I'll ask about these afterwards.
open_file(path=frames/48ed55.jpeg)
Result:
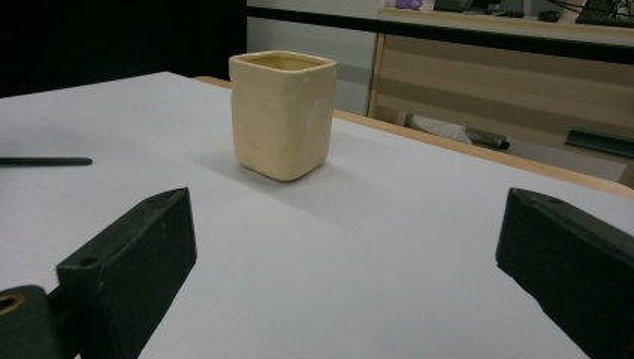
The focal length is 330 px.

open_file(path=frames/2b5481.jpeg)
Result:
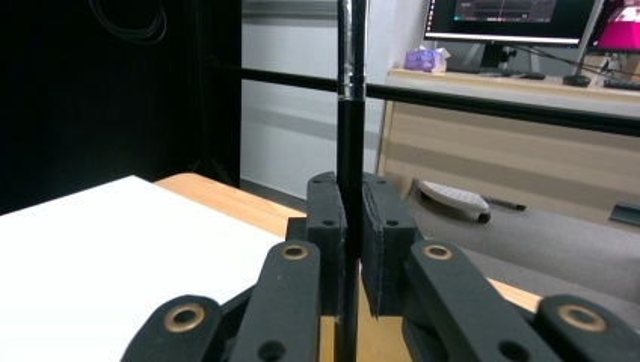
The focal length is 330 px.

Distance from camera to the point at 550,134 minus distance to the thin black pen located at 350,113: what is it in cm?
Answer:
98.3 cm farther.
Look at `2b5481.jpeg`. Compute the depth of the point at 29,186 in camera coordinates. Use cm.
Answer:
That's 104.2 cm.
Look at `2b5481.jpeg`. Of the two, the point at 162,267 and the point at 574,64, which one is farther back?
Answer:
The point at 574,64 is the farther one.
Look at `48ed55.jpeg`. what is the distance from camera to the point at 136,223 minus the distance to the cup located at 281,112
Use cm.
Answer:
-20.7 cm, approximately.
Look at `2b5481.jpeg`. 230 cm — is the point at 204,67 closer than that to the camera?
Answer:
Yes.
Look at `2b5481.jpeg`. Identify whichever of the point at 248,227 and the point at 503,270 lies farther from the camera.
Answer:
Farther: the point at 503,270
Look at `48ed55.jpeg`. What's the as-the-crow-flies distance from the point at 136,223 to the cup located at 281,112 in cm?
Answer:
They're about 21.7 cm apart.
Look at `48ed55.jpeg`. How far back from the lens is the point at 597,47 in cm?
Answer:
That's 83.5 cm.
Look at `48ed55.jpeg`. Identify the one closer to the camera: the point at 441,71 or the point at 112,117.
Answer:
The point at 112,117 sits closer.
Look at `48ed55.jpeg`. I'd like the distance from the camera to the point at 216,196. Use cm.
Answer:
29.3 cm or so.
